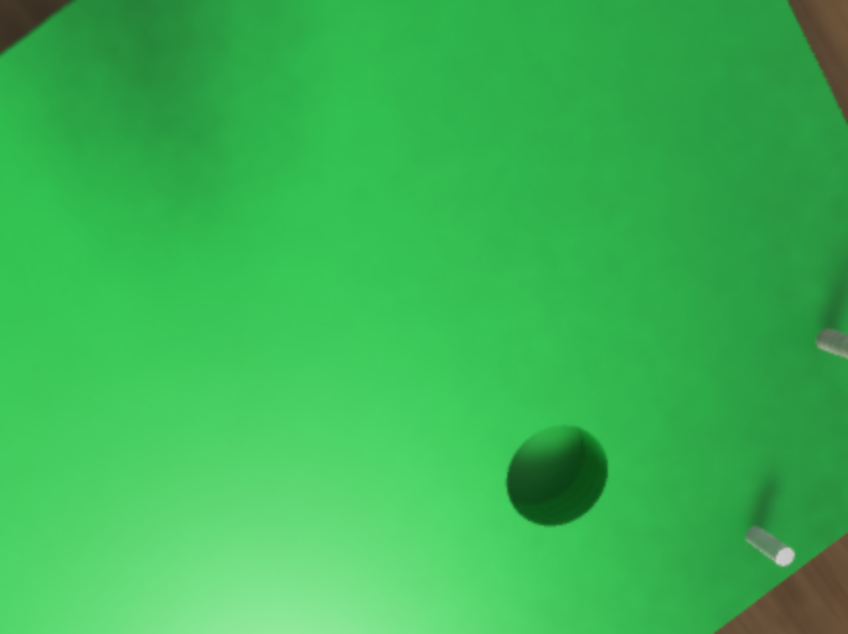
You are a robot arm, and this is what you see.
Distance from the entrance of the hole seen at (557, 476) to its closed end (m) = 0.011
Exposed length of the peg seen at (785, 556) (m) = 0.010
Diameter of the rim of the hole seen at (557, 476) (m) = 0.023
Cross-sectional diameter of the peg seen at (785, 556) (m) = 0.004
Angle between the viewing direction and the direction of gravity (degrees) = 20
